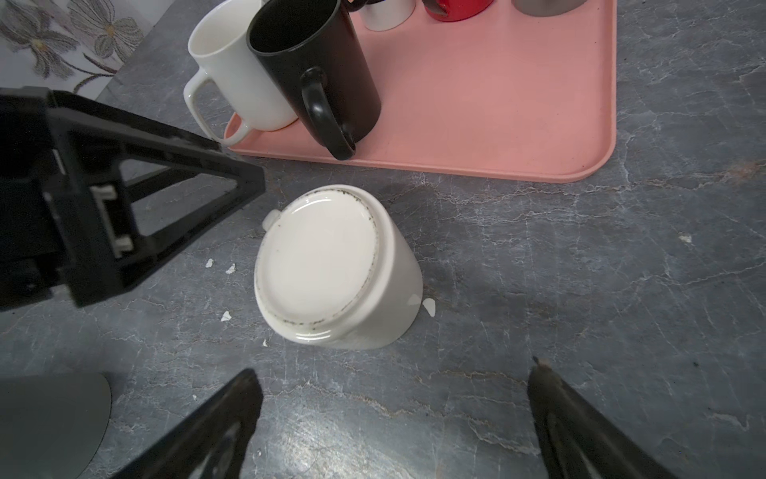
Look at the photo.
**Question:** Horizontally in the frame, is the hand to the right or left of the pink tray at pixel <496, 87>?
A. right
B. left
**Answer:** B.

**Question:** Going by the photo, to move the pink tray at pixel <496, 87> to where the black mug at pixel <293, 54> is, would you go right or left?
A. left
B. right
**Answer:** A.

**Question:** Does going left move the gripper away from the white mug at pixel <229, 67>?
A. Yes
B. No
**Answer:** B.

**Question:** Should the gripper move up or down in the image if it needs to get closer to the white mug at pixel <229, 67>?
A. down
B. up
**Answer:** B.

